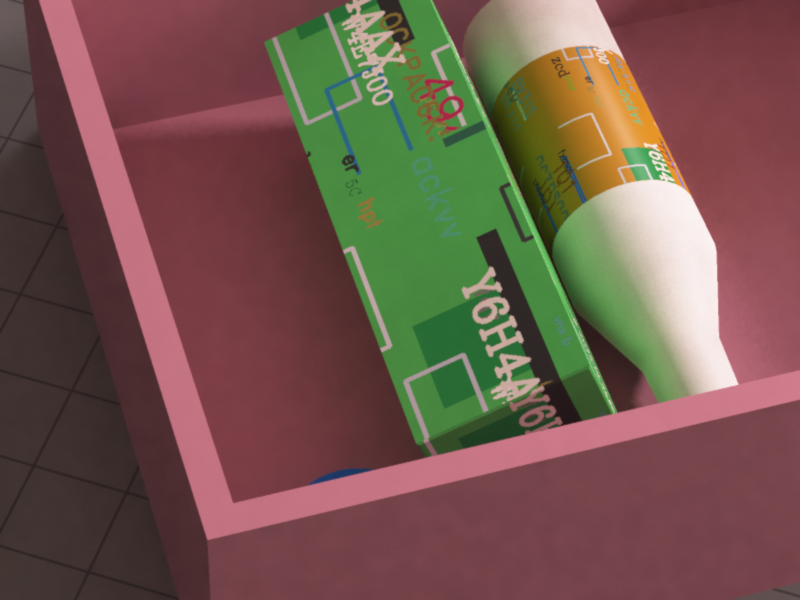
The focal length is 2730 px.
Euclidean the box seen at (434,228)–point (255,138): 16.1 centimetres
measured depth of the box seen at (434,228): 100.7 centimetres
camera depth of the bottle seen at (602,187): 105.4 centimetres
nearer the camera, point (221,207) or point (756,426): Point (756,426)
point (644,398) observed depth: 106.3 centimetres
